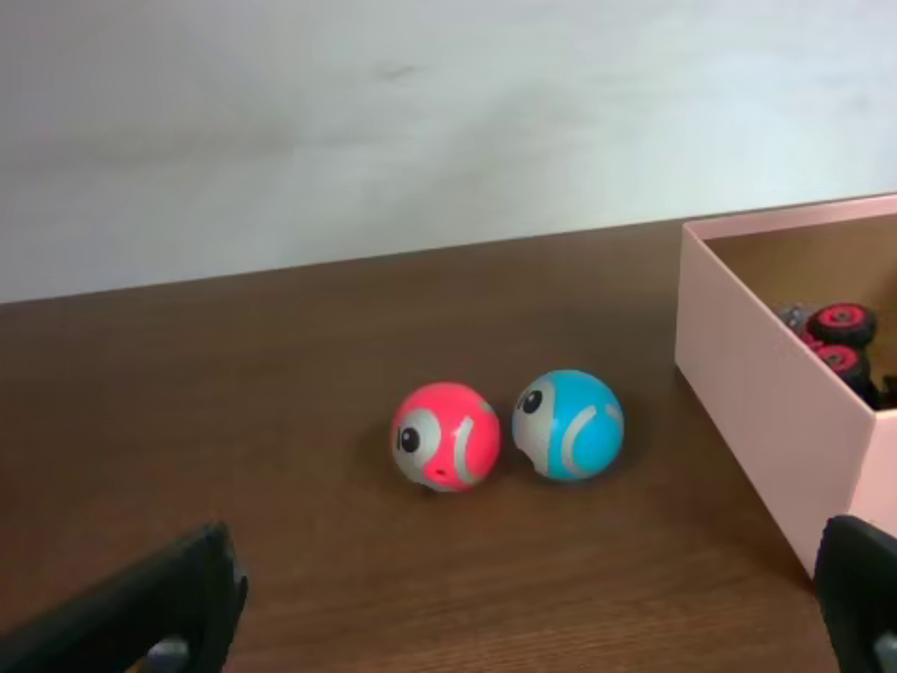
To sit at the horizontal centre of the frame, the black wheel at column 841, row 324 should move left.
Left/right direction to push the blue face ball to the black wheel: right.
